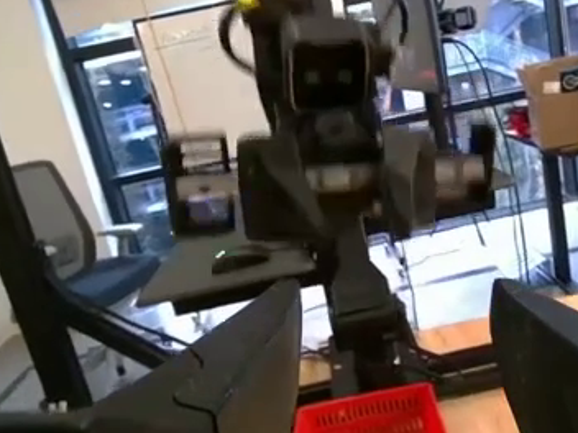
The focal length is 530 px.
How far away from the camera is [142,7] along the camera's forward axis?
10.968 ft

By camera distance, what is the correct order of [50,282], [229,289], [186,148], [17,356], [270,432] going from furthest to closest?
[17,356] → [229,289] → [50,282] → [186,148] → [270,432]

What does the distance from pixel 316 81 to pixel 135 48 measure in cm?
347.4

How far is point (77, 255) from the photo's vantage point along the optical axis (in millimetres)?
2744

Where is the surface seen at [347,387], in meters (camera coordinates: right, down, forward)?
(0.075, 0.215, 0.665)

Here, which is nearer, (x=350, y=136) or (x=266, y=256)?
(x=350, y=136)

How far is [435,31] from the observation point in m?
0.991

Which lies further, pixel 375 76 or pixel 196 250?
pixel 196 250

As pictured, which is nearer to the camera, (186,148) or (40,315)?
(186,148)

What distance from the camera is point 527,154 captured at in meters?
3.232

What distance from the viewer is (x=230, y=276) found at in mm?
1081

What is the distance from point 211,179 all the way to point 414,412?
41.8 centimetres

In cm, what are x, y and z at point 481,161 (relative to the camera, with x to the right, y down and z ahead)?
(11.5, -3.3, 30.4)

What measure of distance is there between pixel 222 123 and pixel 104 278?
3.665 feet

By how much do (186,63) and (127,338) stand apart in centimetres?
267.6

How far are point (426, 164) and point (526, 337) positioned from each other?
0.651 feet

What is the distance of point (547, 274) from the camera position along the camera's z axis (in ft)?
8.940

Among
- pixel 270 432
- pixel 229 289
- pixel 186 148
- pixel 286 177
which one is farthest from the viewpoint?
pixel 229 289

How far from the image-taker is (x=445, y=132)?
1.283 m

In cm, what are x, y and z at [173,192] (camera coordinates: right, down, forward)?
(-6.1, -1.3, 29.7)

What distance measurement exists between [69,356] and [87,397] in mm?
57

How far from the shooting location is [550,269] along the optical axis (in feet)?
8.966

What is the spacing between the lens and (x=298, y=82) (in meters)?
0.298
